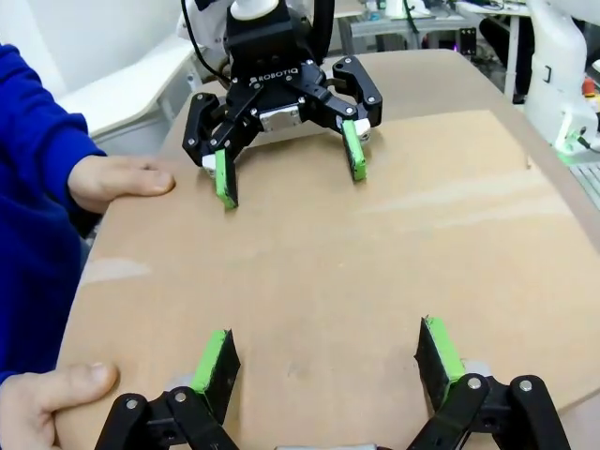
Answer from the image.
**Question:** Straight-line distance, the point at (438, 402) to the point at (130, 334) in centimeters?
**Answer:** ~16.5 cm

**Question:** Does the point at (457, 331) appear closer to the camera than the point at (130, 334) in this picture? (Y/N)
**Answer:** Y

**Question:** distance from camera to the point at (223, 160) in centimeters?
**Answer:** ~23.2 cm

